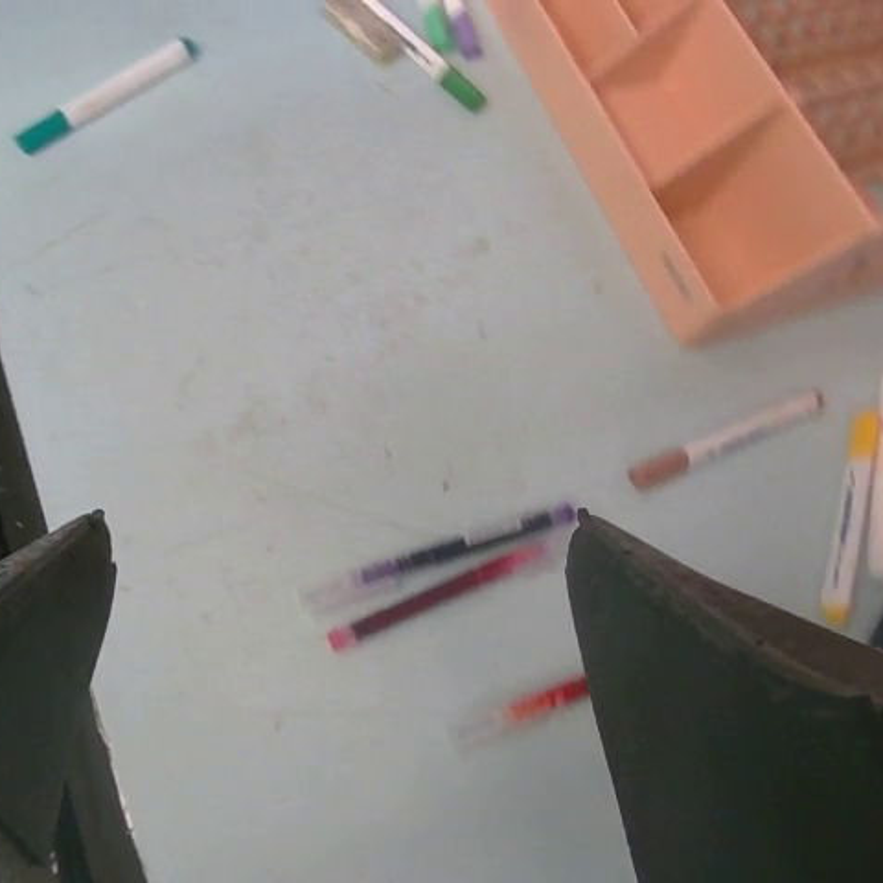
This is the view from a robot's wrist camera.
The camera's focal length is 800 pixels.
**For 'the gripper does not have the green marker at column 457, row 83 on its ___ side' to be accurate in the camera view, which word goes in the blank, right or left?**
Left.

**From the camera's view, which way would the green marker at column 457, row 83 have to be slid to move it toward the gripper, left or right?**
Left.

